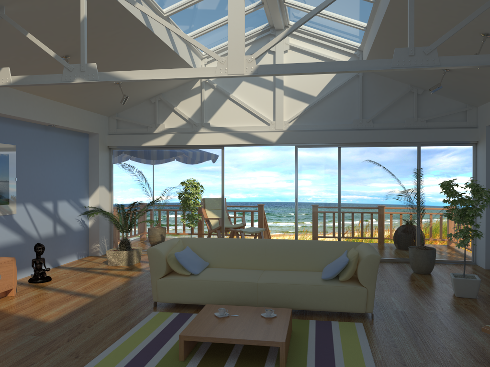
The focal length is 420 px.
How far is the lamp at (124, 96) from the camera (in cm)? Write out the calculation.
Opposite edges: (119, 82), (124, 104)
True span ~ 35.9 cm
Span in pixels = sqrt((124 - 119)**2 + (104 - 82)**2) = 23 px
Depth = focal length * true span / span in pixels = 420 * 35.9 / 23 = 655.6 cm
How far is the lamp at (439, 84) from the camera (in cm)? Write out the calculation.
Opposite edges: (449, 70), (431, 93)
True span ~ 39.8 cm
Span in pixels = sqrt((449 - 431)**2 + (93 - 70)**2) = 29 px
Depth = focal length * true span / span in pixels = 420 * 39.8 / 29 = 576.4 cm
